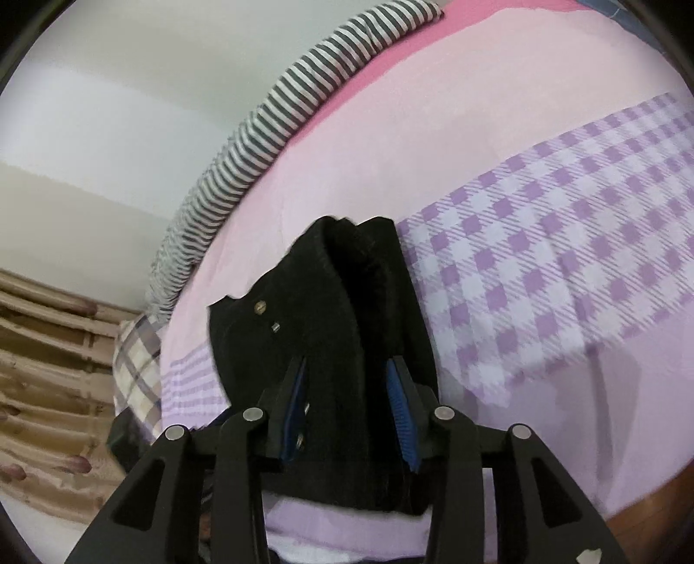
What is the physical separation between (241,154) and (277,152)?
6.3cm

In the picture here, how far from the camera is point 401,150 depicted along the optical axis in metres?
0.218

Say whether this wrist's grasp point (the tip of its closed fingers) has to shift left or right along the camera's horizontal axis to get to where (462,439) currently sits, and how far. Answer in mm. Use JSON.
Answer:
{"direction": "right", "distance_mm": 32}

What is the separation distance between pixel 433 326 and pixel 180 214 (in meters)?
0.543

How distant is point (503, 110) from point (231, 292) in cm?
41.5

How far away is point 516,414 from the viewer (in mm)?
114

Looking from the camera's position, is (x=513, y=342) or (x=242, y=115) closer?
(x=513, y=342)

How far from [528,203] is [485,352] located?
0.098 m

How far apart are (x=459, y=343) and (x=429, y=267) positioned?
0.056 metres

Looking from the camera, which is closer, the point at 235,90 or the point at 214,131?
the point at 235,90

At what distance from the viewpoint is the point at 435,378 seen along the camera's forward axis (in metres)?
0.143

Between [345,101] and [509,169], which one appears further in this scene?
[345,101]

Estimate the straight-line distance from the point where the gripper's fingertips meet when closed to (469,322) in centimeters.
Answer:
7.8

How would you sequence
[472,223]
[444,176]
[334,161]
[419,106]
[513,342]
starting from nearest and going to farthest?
[513,342] < [472,223] < [444,176] < [419,106] < [334,161]

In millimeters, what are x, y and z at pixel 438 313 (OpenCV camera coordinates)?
(59, 12, 163)

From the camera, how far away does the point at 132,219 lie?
584mm

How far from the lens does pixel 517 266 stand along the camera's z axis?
0.133 metres

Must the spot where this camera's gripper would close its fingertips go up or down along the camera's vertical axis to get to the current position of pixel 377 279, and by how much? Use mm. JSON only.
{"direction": "up", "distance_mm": 46}

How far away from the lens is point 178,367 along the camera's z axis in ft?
1.749

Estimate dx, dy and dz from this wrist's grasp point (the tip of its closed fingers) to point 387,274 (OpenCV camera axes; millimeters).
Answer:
(24, -49, 30)

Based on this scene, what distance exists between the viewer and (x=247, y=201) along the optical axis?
0.440m

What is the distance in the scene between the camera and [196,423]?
1.330 ft

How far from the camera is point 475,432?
0.065 metres

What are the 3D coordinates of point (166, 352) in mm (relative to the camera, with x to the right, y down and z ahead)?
(-529, 170, 653)

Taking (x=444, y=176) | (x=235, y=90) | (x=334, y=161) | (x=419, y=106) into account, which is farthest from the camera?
(x=235, y=90)

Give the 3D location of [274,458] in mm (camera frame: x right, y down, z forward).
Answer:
(-19, 45, 61)

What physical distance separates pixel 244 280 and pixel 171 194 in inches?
17.60
